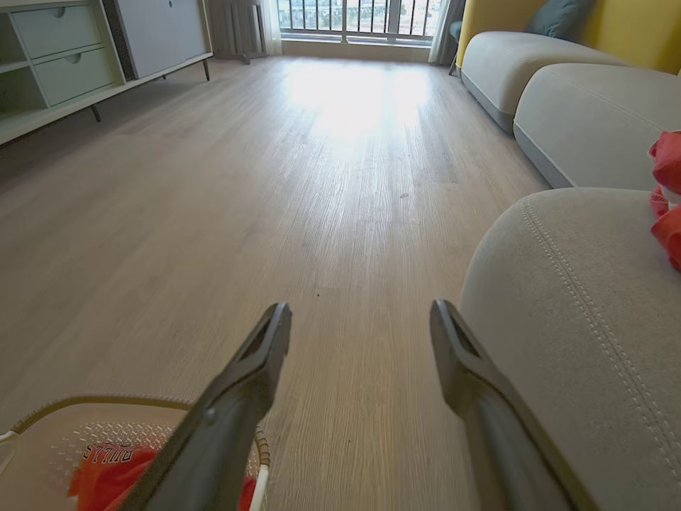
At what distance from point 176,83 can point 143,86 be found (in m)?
0.20

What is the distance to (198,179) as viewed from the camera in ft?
4.03

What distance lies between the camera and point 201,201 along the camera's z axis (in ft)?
3.63

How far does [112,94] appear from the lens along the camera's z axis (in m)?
1.50

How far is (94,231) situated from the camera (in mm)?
975

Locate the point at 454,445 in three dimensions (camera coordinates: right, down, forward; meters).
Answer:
(0.169, 0.282, 0.512)

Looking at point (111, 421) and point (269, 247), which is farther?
point (269, 247)

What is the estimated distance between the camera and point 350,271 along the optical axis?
836mm

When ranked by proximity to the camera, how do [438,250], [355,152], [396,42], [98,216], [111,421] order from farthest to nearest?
[396,42] > [355,152] > [98,216] > [438,250] > [111,421]

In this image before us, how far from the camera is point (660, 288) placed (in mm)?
254

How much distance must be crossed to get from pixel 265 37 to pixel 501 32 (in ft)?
6.44

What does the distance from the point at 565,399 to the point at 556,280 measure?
0.346 feet

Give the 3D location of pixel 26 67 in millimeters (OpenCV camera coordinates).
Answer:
(-1041, -623, 1160)

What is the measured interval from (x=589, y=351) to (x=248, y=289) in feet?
2.18

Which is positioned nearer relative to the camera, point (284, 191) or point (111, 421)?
point (111, 421)

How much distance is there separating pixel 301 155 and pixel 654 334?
131.6cm

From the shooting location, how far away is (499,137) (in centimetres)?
158.5

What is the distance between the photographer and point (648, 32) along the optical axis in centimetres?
135.5

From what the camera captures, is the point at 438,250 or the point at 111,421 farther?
the point at 438,250

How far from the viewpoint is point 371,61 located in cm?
320.5

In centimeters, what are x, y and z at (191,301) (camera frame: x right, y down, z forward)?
(-31.5, 9.9, 75.9)

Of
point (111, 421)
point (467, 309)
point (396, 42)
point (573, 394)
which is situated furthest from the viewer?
point (396, 42)

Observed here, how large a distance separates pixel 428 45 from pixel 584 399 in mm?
3716
